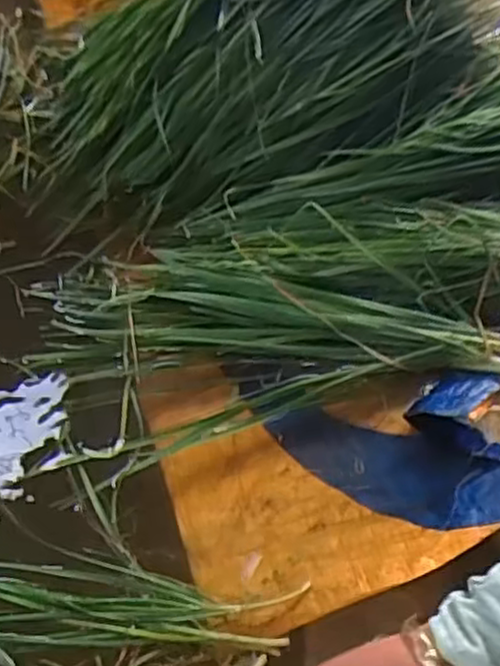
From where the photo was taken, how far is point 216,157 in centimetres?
71.8

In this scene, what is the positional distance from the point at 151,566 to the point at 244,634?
77 mm

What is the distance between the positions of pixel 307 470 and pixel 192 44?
0.411 meters

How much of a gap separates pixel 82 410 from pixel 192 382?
0.295 feet

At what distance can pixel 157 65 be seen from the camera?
0.731m

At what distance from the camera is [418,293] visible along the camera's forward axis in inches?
24.62

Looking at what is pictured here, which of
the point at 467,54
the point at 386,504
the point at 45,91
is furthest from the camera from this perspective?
the point at 45,91

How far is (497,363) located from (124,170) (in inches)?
15.18

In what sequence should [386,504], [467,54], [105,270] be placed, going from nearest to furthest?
[386,504]
[105,270]
[467,54]

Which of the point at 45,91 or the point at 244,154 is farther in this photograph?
the point at 45,91

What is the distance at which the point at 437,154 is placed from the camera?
2.220ft

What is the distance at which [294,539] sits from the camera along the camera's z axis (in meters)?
0.522

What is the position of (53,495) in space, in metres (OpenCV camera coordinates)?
(-0.141, 0.118, 0.517)

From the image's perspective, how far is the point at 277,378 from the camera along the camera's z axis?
1.962 ft

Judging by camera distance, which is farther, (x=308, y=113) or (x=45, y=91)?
(x=45, y=91)

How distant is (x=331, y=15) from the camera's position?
2.387 feet

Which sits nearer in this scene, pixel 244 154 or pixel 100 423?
pixel 100 423

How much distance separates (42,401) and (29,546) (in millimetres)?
124

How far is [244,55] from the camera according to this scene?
2.339 feet

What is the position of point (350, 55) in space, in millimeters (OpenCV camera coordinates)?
(91, -247, 721)

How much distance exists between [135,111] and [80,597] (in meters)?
0.467

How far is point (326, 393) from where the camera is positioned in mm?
579

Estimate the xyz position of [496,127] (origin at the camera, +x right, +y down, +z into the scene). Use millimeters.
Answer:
(212, -173, 677)
